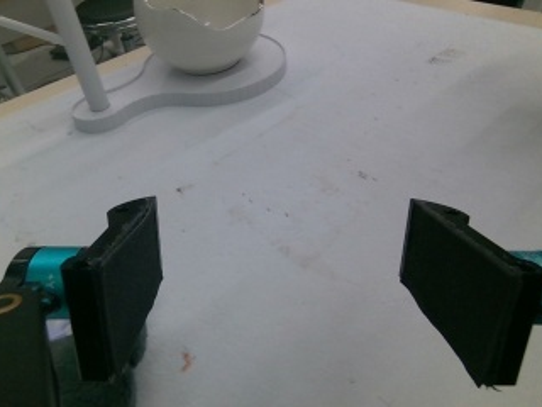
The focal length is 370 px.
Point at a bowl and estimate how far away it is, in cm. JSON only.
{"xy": [200, 33], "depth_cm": 34.4}
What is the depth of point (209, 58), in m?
0.369
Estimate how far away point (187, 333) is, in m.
0.206
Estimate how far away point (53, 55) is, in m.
2.070
